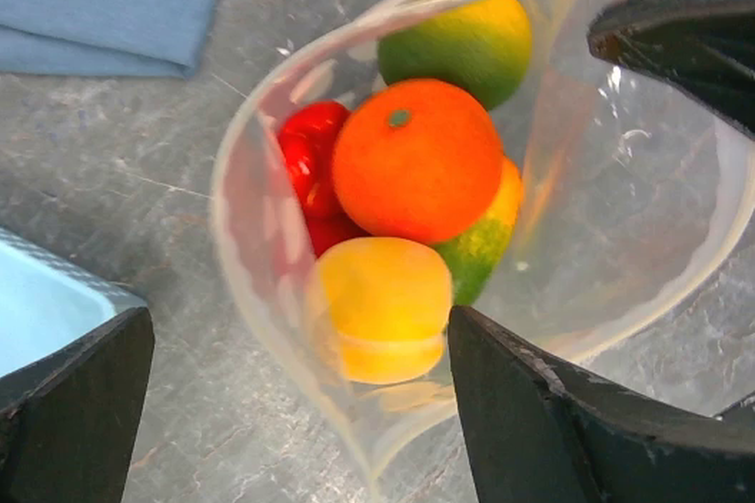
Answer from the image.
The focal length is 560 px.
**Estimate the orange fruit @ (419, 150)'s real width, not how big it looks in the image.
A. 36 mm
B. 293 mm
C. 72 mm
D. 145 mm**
C

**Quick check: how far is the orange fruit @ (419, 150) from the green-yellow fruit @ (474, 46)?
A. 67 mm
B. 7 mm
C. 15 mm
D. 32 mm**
A

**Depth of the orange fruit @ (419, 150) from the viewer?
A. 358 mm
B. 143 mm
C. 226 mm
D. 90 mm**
C

